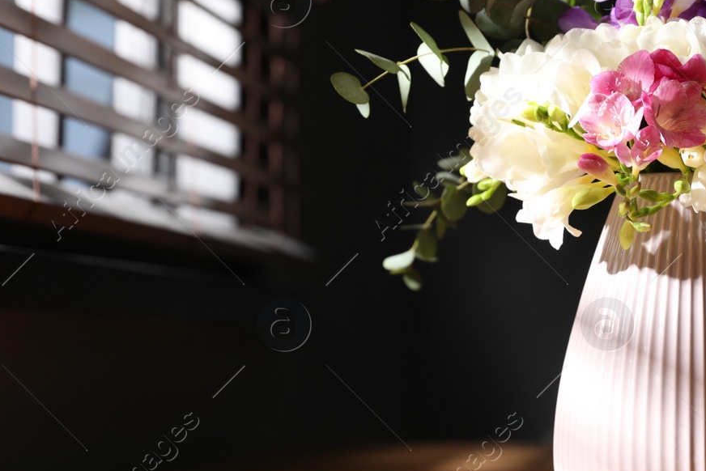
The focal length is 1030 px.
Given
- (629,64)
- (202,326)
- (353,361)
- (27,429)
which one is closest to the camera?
(629,64)

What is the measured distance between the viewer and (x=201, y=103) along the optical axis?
1.34 meters

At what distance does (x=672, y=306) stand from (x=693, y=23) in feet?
0.67

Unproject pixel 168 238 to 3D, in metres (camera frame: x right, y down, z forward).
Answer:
(-0.22, 0.00, 1.29)

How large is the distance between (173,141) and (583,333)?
71 cm

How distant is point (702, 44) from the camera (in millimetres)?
665

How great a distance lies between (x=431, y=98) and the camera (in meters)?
1.97

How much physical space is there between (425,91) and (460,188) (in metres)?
1.15

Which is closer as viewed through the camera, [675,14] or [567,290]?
[675,14]

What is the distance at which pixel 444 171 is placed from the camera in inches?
40.3

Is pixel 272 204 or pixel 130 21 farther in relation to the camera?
pixel 272 204

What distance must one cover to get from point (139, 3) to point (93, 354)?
530mm

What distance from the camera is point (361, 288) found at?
182cm

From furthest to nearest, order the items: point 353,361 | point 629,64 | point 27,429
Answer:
point 353,361 → point 27,429 → point 629,64

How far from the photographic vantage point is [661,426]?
2.37 ft

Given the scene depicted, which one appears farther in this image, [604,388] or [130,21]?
[130,21]

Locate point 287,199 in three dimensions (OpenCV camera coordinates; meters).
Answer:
(-0.10, -0.06, 1.62)

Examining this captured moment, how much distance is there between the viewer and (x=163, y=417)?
1309 mm

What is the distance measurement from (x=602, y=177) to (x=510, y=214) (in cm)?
119

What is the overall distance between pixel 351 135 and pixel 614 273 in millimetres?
1081

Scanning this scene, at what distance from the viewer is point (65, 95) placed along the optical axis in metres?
1.12

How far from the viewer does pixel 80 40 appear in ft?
3.76

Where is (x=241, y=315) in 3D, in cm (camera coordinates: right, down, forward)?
(-15, 11, 145)
